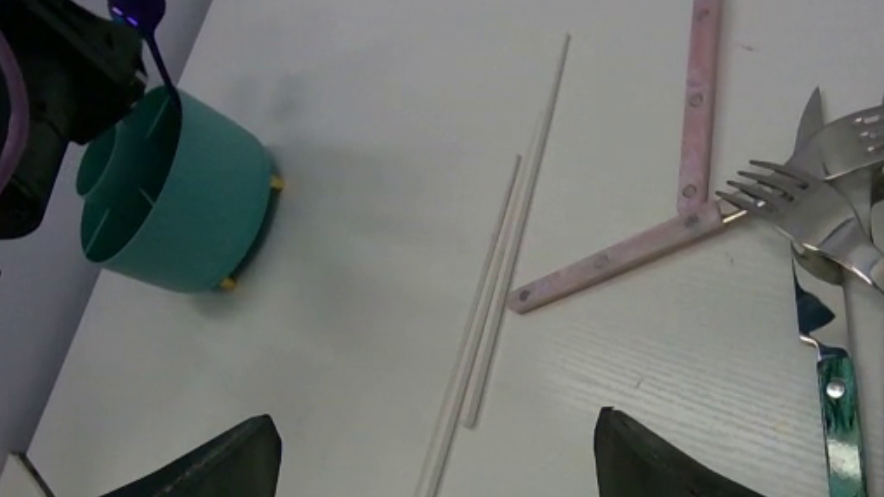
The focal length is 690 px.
The Euclidean distance from the gripper fingertips to the forks is 19.2 cm.
Projected onto the approach axis, the distance from the fingertips to the cup comes to 29.7 cm.
Laterally, the cup lies away from the gripper tips by 18.4 cm to the left.
